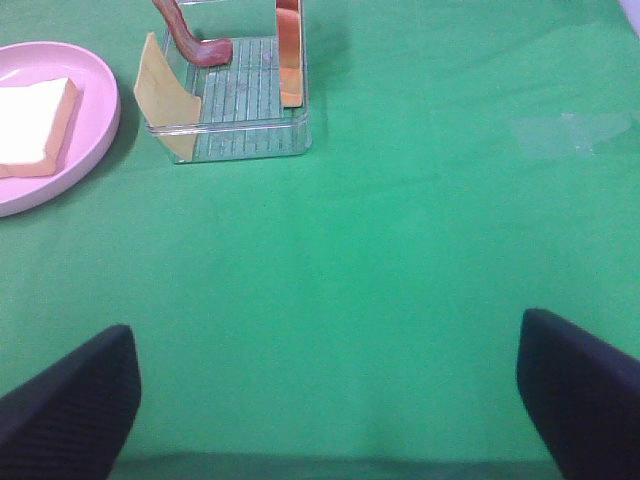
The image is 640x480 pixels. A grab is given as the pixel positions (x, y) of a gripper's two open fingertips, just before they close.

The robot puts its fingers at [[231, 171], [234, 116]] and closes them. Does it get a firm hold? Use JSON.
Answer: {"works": true}

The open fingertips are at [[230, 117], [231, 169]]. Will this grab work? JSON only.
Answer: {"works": true}

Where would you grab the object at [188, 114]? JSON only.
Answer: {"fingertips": [[128, 121], [202, 113]]}

